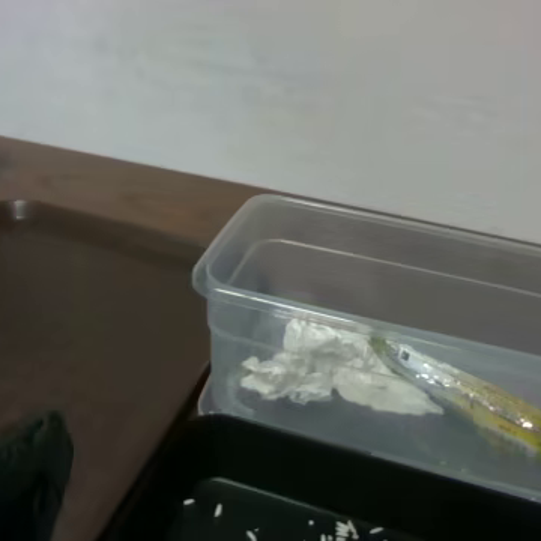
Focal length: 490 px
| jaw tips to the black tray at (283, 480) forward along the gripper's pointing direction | 4.6 in. |
